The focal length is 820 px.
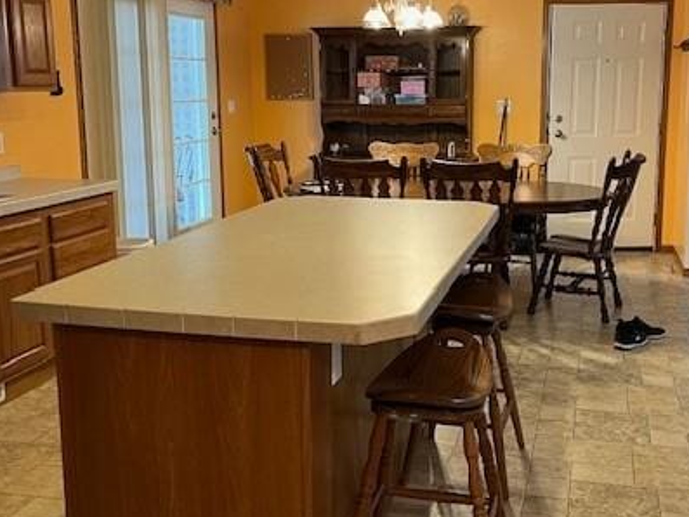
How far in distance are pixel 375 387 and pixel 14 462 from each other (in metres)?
1.70

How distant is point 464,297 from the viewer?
273 centimetres

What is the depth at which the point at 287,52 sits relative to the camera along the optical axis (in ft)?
22.2

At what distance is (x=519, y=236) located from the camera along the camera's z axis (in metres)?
5.67

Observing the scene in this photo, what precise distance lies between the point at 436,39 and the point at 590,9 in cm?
121

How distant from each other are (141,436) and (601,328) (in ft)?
10.3

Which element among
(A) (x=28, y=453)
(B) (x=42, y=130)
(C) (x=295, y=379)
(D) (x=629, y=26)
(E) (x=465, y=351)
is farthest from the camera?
(D) (x=629, y=26)

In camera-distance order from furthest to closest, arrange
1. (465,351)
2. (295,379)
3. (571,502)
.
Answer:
(571,502)
(465,351)
(295,379)

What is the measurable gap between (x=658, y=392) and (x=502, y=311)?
1346 mm

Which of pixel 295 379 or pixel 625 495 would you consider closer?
pixel 295 379

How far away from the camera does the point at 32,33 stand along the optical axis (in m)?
3.97

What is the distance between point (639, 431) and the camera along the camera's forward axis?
3177mm

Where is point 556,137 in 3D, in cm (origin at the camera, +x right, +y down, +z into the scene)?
(168, -96, 637)

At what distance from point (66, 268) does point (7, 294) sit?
15.7 inches

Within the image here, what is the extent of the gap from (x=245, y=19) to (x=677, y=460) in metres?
5.15

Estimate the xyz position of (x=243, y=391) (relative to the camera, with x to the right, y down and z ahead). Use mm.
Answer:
(-218, 289, 1836)

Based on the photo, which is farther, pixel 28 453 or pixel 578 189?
pixel 578 189

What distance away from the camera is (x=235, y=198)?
22.4ft

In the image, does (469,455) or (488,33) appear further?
(488,33)

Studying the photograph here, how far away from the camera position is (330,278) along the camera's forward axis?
6.52 ft

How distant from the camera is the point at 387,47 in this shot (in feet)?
21.5

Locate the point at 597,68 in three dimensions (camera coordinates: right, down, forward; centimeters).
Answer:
(197, -148, 619)

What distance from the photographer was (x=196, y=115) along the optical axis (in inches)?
242
